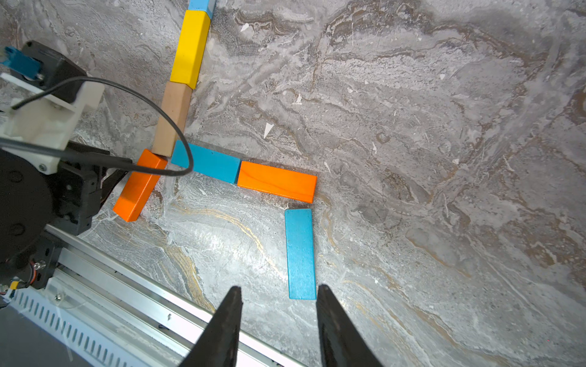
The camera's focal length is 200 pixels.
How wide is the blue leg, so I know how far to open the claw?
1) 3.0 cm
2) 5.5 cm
1
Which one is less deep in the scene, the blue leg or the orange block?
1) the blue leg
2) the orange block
1
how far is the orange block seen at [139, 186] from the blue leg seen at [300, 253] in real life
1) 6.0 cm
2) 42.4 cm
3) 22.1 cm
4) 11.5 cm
3
